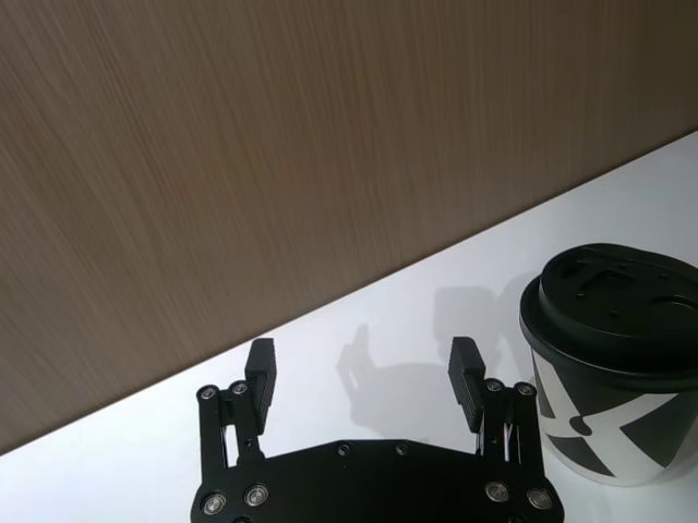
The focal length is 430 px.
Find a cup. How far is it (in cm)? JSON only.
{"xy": [611, 369], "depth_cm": 17.0}
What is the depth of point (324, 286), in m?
0.422
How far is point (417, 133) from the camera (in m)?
0.401
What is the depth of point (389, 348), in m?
0.352
